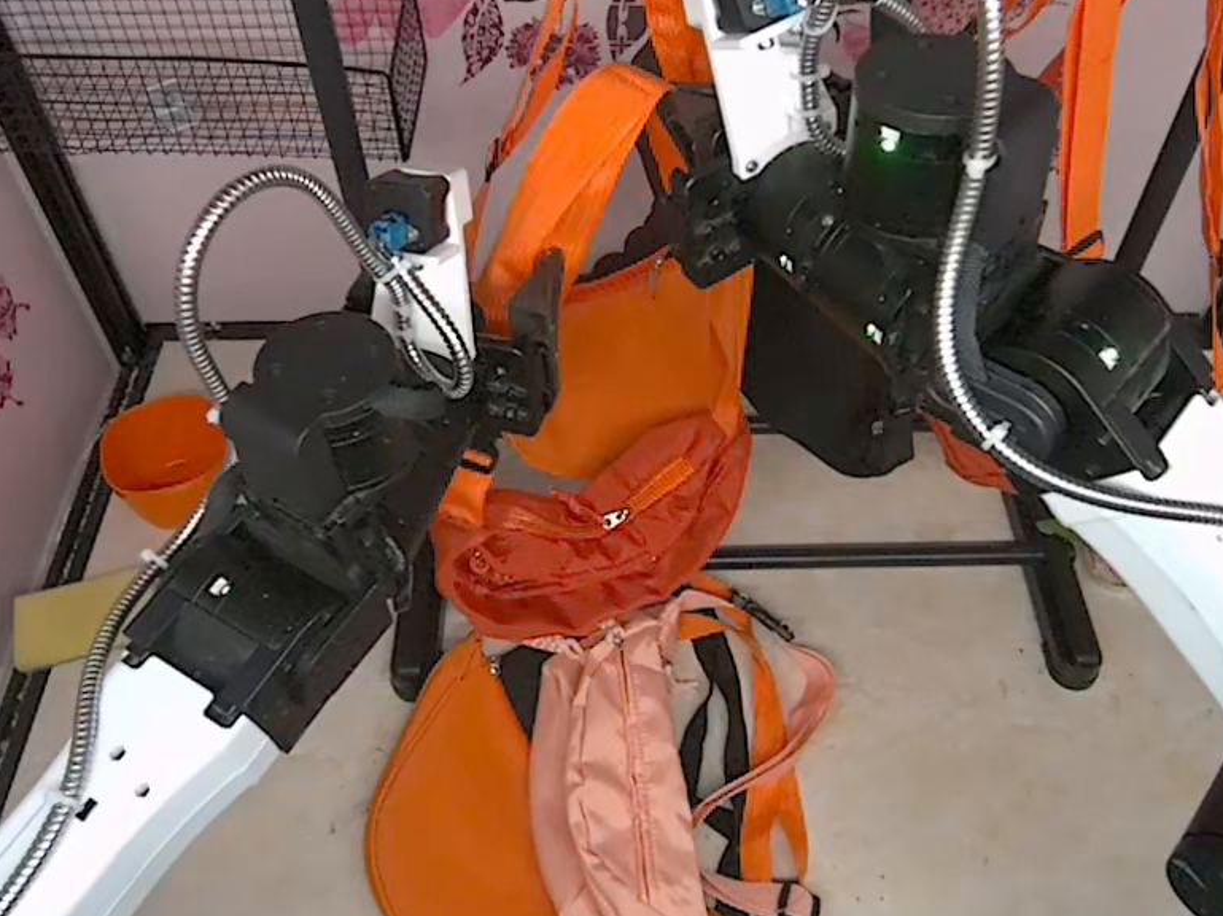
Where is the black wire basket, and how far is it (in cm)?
(318, 59), 71.6 cm
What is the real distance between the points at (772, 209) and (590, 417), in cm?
44.9
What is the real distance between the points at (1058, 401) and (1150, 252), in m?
0.507
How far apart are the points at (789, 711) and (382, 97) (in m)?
0.579
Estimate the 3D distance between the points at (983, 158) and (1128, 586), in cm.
18.7
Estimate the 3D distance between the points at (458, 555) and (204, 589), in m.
0.263
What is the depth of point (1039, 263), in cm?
46.3
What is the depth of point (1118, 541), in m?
0.436
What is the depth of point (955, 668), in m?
0.975
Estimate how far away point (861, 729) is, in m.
0.946
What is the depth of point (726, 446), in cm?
80.4
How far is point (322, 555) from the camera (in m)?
0.480
